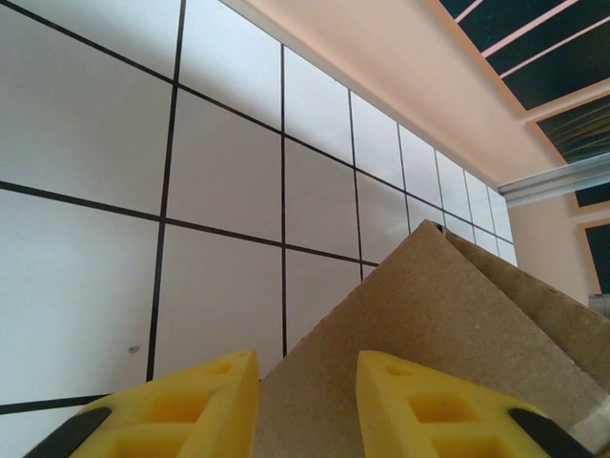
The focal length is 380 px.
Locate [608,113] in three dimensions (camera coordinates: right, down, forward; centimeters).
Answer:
(45.6, -17.6, 55.7)

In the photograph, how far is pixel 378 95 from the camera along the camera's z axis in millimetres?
473

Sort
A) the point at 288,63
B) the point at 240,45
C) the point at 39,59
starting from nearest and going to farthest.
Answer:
1. the point at 39,59
2. the point at 240,45
3. the point at 288,63

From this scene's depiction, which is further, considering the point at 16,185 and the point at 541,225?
the point at 541,225

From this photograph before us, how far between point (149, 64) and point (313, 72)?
0.18 metres

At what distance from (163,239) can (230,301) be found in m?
0.06

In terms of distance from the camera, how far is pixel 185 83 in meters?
0.27

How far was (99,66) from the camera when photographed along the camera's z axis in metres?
0.23

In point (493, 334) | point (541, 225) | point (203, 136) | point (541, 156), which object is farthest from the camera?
point (541, 225)

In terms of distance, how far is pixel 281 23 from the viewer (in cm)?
36.6

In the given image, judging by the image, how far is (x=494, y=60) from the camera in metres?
0.45

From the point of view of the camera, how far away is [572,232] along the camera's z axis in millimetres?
722

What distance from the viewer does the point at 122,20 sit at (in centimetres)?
24.3

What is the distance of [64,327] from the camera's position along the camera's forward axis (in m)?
0.18

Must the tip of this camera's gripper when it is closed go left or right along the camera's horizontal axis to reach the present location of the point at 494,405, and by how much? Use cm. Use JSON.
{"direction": "right", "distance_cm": 3.2}

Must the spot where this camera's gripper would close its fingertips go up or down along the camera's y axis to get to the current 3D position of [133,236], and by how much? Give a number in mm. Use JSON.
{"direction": "up", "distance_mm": 31}

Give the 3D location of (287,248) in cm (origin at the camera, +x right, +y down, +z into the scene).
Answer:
(-1.3, 1.4, 30.2)

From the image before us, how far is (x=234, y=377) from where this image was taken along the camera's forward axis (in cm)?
7.5

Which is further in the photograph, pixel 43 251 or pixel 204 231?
pixel 204 231

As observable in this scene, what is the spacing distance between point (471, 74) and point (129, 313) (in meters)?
0.47

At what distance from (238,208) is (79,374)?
0.14m

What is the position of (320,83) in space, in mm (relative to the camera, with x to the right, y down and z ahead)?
(18, -151, 386)

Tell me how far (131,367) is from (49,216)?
0.294 feet

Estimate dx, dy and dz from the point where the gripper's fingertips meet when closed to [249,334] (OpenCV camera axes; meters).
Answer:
(-0.038, 0.037, 0.165)

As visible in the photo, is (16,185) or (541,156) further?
(541,156)

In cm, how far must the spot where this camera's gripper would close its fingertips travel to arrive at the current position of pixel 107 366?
14.8

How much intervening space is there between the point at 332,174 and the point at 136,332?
0.23 m
